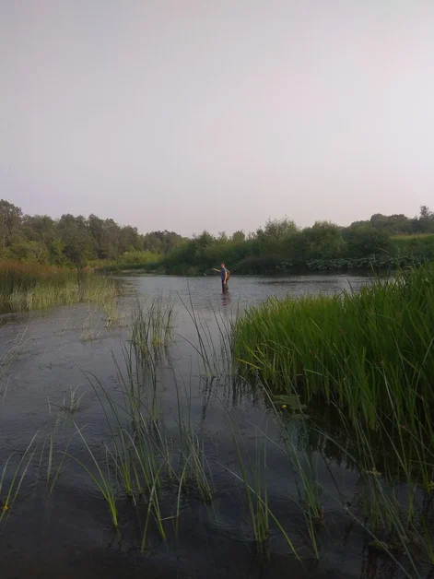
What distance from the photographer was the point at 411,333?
151 inches

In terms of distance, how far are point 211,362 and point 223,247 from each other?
62.6 meters

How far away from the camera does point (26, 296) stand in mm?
17094

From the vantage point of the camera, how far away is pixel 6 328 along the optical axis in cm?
1214

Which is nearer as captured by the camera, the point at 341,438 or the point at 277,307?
the point at 341,438

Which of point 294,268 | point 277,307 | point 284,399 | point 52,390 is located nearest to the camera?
point 284,399

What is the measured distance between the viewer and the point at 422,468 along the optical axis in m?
2.72

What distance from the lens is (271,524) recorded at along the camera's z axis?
2.85 m

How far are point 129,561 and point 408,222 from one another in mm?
68549

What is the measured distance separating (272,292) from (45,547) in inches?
848

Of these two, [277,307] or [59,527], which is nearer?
[59,527]

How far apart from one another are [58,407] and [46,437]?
3.25 feet

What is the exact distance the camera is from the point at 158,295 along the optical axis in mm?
24562

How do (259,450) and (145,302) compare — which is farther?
(145,302)

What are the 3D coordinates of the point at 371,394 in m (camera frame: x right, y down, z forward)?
(1.42, 0.96, 3.72)

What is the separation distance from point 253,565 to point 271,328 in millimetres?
4072

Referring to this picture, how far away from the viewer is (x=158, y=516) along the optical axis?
8.79 feet

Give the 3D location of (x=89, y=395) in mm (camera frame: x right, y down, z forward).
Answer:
(-1828, 1517, 5836)

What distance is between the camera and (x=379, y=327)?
4105 mm

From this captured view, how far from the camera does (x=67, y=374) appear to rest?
23.2 feet

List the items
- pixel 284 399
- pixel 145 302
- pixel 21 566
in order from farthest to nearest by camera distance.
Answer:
pixel 145 302, pixel 284 399, pixel 21 566

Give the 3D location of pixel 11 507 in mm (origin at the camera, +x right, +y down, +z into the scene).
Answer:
(-1588, 1684, 3137)

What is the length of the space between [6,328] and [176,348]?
633cm
